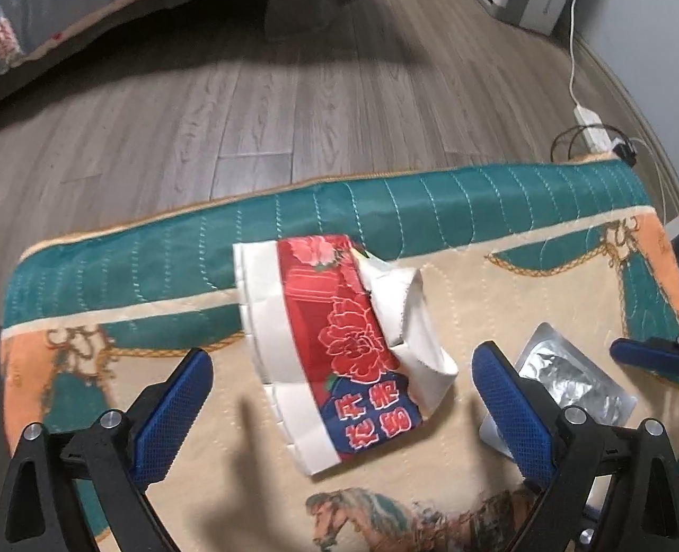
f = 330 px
Prompt: Does the camera see pixel (x=146, y=138) at a greater distance than pixel (x=530, y=32)?
Response: No

Prompt: Calculate the distance from pixel (x=389, y=372) to pixel (x=526, y=62).
Response: 35.0 in

Prompt: What is the distance between the camera and pixel (x=254, y=410)?
Response: 5.2 in

Prompt: Along the viewing direction, how far away is pixel (x=209, y=369)?
Response: 4.4 in

Prompt: Which one is closer to the lens, pixel (x=581, y=111) or pixel (x=389, y=372), in this image?
Response: Pixel (x=389, y=372)

Prompt: What's the depth to pixel (x=526, y=62)?
Response: 23.9 in

